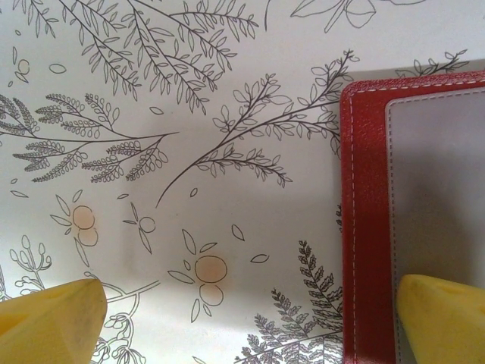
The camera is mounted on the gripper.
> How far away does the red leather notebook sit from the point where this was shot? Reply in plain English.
Its depth is about 88 mm.
